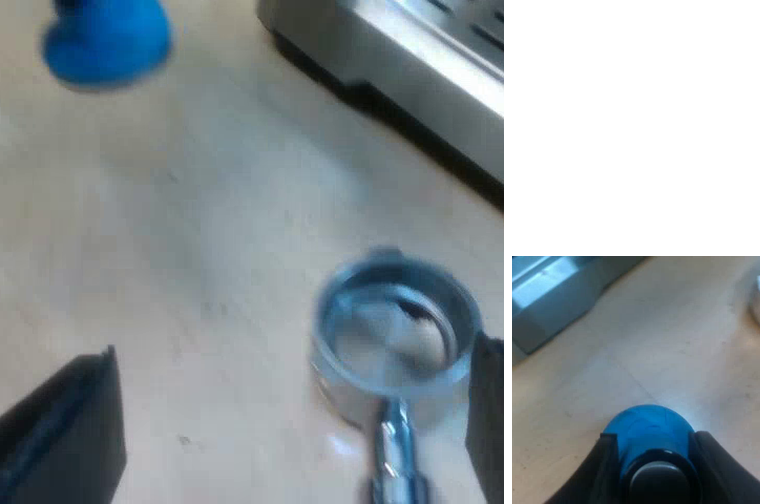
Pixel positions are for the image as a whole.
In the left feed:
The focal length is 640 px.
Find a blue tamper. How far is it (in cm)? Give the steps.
Pixel: (106, 42)
Edge pixels: (42, 44), (171, 44)
Size in pixels = 171 - 42 = 129 px
True size ≈ 4.9 cm
Distance from the camera = focal length · true size / size in pixels = 640 · 4.9 / 129 = 24.3 cm
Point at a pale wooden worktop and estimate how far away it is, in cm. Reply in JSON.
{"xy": [181, 230], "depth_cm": 29.1}
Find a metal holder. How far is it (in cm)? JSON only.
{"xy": [395, 330], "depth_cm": 26.6}
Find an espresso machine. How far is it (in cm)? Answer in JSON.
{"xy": [473, 73], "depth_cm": 27.3}
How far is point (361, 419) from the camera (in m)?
0.233
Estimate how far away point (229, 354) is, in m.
0.259
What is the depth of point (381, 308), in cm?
26.1
